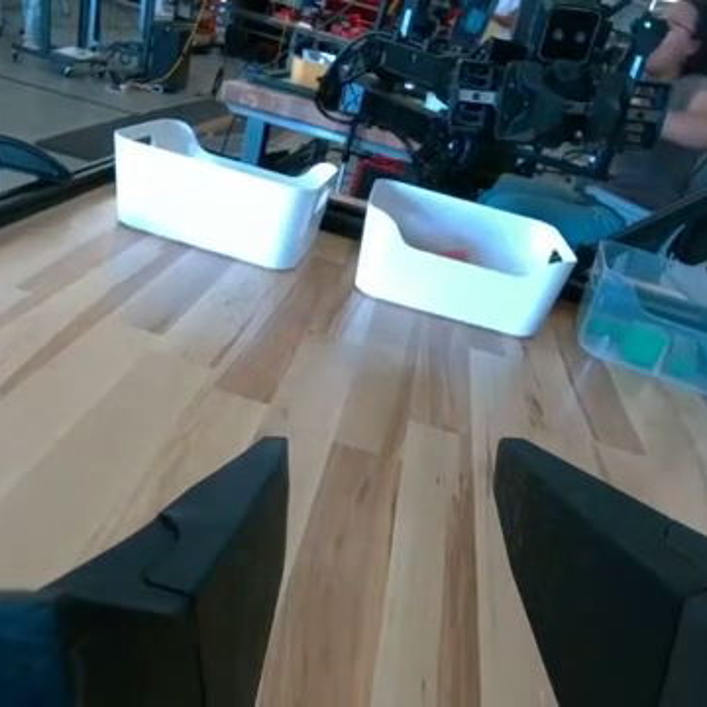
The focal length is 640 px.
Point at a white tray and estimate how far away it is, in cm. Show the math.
Position in the image: (495, 291)
Edges: (363, 233), (560, 288)
Size in pixels = √((560 − 363)² + (288 − 233)²) = 205 px
True size ≈ 17.9 cm
Depth = focal length × true size ÷ size in pixels = 640 × 17.9 ÷ 205 = 55.9 cm
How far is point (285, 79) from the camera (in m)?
1.805
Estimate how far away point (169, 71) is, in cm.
473.7
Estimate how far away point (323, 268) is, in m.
0.624
